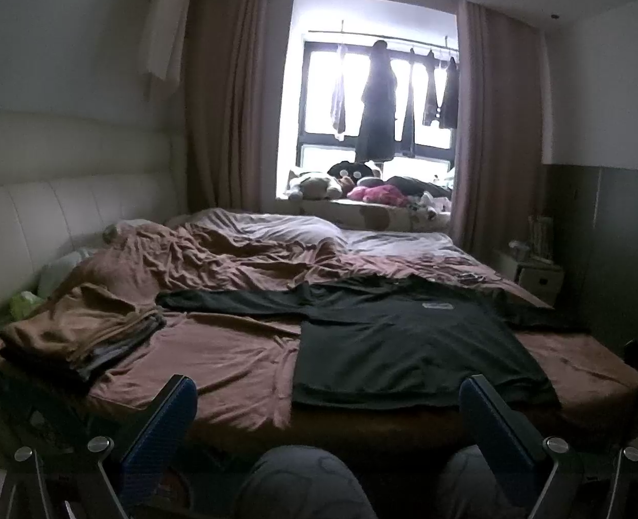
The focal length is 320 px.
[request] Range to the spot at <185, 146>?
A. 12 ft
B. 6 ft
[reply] B
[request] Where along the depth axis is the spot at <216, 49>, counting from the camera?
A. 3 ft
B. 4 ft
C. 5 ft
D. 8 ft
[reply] C
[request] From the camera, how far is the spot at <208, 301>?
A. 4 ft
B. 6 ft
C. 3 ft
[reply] C
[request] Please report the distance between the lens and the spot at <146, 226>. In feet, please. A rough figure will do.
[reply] 4 ft.
